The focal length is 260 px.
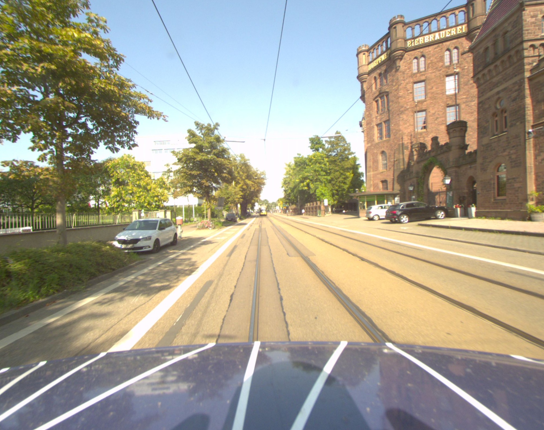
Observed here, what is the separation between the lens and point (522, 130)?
15.0 metres

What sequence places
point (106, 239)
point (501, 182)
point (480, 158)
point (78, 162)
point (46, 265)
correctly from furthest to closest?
1. point (480, 158)
2. point (501, 182)
3. point (106, 239)
4. point (78, 162)
5. point (46, 265)

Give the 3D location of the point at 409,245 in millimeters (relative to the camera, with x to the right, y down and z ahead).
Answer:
(5615, 1268, 11002)

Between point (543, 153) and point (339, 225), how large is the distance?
523 inches

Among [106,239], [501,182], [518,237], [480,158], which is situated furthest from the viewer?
[480,158]

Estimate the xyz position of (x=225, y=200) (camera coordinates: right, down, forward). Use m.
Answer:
(-6.76, -2.11, 36.09)

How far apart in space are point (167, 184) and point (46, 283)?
27.9 metres

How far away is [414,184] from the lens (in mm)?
27901

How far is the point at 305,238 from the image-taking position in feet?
46.9

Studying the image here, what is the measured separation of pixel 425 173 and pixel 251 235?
19.4 meters

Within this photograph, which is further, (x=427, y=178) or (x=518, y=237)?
(x=427, y=178)

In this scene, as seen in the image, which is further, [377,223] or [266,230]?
[377,223]

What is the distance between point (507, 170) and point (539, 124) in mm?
2689

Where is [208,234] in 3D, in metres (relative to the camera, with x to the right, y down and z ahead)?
(-5.24, 1.56, 20.27)

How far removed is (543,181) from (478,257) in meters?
10.3

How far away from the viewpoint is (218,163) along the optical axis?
74.2ft

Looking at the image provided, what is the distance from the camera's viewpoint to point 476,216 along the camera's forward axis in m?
18.6

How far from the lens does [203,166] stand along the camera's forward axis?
23.9 meters

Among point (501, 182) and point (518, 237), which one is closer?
point (518, 237)

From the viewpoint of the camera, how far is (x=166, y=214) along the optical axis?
960 inches

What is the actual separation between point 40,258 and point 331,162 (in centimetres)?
6351

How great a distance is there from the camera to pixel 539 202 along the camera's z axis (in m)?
14.6

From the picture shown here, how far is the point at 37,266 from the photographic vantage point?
5.24 m
